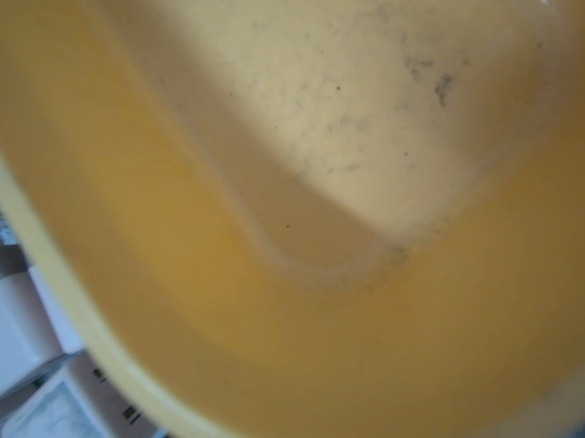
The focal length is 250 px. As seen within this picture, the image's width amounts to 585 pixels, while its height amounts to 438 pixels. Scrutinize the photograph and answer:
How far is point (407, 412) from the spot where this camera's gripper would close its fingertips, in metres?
0.056

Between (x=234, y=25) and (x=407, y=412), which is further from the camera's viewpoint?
(x=234, y=25)

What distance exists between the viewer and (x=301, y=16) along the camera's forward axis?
0.309 feet

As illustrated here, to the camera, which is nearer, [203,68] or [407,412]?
[407,412]

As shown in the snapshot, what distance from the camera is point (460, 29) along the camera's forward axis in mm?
86

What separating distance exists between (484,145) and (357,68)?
54 mm

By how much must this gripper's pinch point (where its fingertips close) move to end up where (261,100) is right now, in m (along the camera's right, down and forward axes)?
(-0.018, -0.093, 0.001)

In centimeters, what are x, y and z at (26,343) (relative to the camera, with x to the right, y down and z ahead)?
(-9.3, 4.1, 9.1)

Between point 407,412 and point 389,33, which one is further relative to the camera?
point 389,33

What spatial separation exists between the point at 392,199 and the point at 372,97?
0.037 m

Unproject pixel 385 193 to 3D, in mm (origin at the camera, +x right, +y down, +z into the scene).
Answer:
(35, -9, 91)

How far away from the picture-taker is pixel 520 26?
3.28 inches

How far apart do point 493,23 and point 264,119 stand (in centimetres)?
9.0

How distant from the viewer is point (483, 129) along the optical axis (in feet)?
0.279

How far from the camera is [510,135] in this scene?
0.273ft

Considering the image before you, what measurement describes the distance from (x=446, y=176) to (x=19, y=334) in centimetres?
16.1

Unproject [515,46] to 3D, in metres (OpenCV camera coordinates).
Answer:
(0.080, -0.058, 0.084)

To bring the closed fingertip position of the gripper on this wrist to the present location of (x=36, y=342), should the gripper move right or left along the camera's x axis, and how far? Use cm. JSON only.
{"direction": "left", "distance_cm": 9.5}

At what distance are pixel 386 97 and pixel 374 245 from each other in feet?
0.170

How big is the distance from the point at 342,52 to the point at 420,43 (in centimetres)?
2.9

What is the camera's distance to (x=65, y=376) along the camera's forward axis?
89 millimetres

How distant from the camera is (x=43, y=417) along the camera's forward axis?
8.9 cm

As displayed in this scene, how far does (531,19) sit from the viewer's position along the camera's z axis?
0.083 metres

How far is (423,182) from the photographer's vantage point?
0.088m
